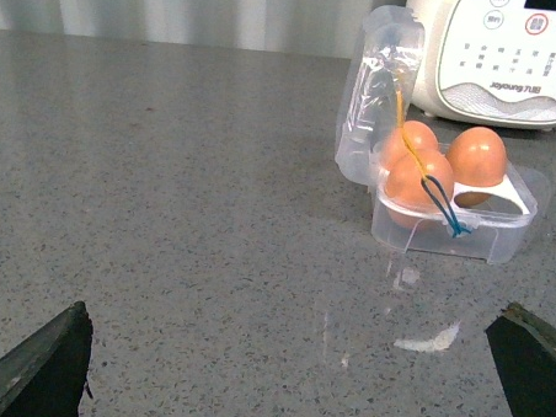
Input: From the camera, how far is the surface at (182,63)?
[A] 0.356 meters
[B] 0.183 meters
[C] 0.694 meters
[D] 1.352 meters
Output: [C]
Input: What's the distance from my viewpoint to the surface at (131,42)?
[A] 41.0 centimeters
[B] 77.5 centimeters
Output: [B]
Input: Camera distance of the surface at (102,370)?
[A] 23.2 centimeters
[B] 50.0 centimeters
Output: [A]
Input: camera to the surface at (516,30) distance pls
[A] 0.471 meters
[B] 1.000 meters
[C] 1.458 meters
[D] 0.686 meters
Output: [A]
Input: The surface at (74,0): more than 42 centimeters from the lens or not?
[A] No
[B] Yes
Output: [B]
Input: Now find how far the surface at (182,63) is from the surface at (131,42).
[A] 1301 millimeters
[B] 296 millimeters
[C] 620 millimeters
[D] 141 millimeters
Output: [D]
